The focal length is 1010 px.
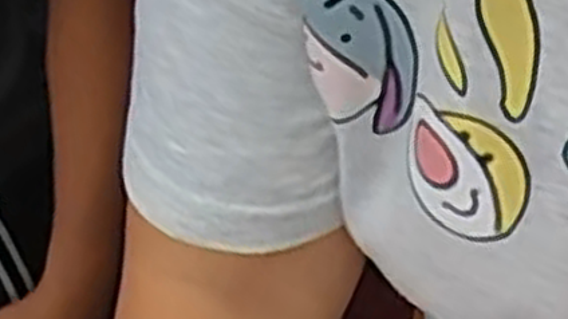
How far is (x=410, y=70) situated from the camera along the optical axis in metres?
0.29

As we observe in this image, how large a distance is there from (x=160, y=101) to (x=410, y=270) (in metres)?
0.10

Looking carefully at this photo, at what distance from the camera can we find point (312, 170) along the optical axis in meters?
0.33

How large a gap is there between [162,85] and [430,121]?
0.337 ft

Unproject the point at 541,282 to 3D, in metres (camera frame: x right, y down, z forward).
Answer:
(0.071, 0.034, 0.276)

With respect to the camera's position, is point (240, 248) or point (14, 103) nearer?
point (240, 248)

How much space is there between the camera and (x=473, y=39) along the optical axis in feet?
0.80

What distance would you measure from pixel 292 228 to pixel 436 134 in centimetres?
9.0

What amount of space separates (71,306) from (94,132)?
107 mm

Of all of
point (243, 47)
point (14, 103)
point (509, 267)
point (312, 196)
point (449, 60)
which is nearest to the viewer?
point (449, 60)

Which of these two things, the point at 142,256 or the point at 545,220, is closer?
the point at 545,220

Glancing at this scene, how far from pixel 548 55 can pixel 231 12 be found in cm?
10.1

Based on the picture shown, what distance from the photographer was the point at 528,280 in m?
0.28

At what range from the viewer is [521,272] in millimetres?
276

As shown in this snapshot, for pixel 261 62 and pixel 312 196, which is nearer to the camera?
pixel 261 62

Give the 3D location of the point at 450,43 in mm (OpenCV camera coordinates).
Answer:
(42, -29, 250)

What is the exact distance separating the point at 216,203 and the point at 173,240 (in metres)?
0.03

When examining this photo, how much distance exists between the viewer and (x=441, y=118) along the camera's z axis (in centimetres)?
26.3

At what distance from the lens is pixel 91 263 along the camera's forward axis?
0.63m

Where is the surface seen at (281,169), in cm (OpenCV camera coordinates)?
(-0.1, 0.3, 33.0)

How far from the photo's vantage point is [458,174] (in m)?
0.27

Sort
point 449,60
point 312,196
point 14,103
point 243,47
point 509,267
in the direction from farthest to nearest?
point 14,103 > point 312,196 > point 243,47 > point 509,267 > point 449,60

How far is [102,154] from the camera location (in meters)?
0.64
